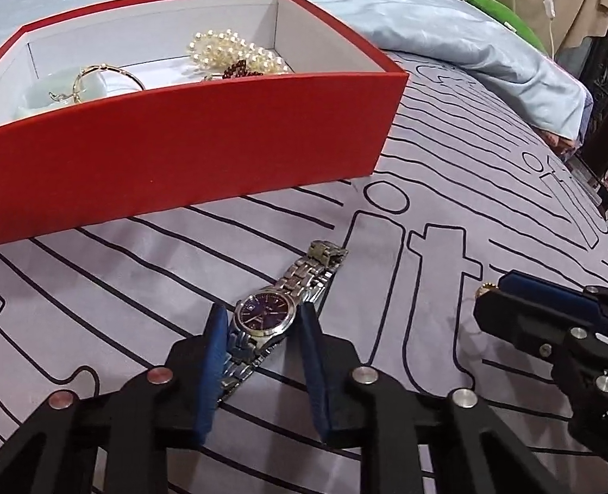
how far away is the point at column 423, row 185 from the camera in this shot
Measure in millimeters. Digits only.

190

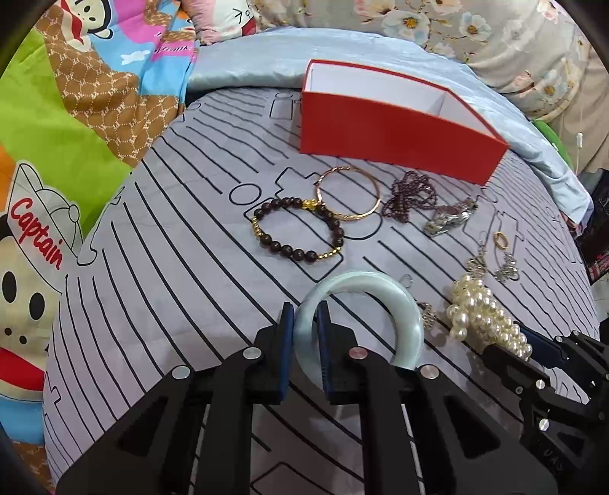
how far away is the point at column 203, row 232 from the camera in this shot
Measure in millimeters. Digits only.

158

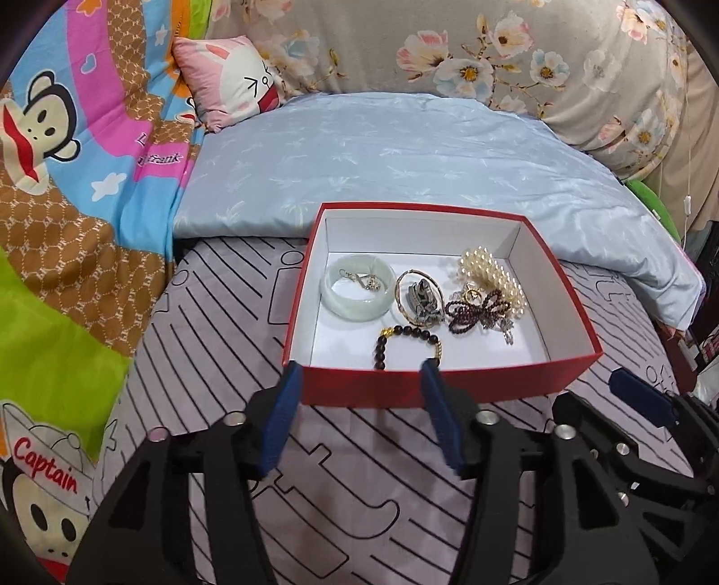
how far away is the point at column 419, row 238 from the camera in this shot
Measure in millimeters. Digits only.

293

